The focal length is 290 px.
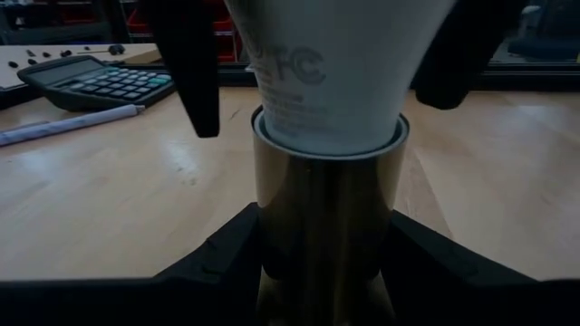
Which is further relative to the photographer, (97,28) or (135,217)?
(97,28)

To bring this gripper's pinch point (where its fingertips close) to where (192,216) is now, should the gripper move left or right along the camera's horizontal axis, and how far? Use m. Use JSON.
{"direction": "left", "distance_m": 0.067}

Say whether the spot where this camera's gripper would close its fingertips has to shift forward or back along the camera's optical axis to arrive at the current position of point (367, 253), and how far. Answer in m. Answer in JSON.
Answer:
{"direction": "back", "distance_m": 0.022}

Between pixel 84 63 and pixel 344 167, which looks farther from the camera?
pixel 84 63

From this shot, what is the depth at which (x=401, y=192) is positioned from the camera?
18.2 cm

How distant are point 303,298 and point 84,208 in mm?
155

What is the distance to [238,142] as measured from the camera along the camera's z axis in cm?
25.3

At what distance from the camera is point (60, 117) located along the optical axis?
0.326 metres

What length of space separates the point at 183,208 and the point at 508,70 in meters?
0.427

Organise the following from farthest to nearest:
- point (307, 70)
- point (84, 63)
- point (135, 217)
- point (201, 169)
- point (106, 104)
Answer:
point (84, 63), point (106, 104), point (201, 169), point (135, 217), point (307, 70)

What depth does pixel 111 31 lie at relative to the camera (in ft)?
9.757

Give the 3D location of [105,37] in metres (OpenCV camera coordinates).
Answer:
(-1.875, -1.281, 2.911)

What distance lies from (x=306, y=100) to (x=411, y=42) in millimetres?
24

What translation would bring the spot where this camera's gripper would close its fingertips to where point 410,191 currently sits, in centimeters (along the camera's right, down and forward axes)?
(6.4, -0.3, 7.2)

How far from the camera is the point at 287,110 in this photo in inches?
2.69

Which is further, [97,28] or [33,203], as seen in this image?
[97,28]

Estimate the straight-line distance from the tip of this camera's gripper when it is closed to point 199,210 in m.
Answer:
0.090

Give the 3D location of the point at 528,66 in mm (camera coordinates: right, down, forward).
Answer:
(309, -129, 378)

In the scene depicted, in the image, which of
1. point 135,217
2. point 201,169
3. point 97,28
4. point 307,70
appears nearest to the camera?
point 307,70

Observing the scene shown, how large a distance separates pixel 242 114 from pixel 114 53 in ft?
1.976

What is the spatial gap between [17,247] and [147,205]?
63 millimetres

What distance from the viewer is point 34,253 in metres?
0.146

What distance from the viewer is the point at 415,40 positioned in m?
0.058

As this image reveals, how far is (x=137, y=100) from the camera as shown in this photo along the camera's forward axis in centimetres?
33.5

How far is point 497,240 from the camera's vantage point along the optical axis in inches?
5.65

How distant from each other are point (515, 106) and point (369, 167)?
0.332m

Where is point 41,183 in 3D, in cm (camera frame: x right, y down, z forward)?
(-17.7, 1.3, 20.4)
